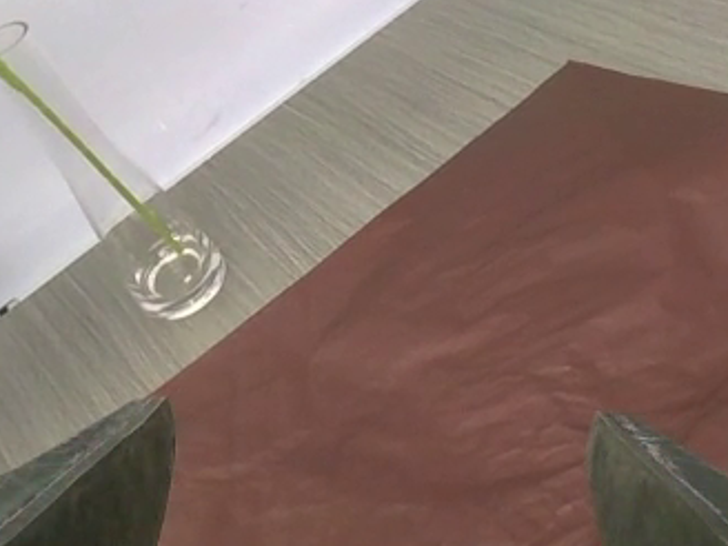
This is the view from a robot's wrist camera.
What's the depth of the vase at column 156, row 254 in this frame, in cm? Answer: 62.2 centimeters from the camera.
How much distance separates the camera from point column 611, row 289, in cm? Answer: Its depth is about 48.9 centimeters.
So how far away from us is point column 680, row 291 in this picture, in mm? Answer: About 473 millimeters.
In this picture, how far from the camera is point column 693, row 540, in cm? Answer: The depth is 9.7 centimeters.
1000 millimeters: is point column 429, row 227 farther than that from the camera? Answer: No.
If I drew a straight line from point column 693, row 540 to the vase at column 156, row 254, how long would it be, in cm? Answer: That's roughly 55.8 centimeters.
